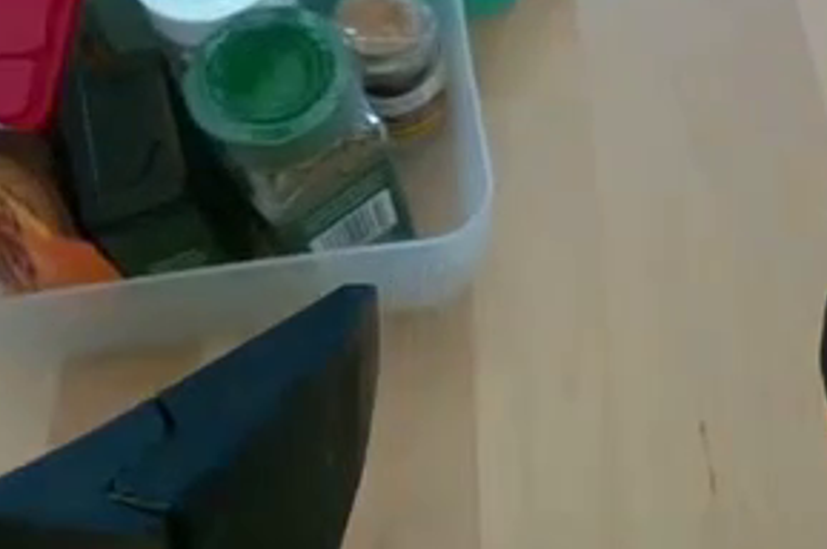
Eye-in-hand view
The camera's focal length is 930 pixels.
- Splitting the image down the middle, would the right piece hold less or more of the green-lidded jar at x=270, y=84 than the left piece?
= less
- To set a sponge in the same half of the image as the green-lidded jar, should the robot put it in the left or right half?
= left
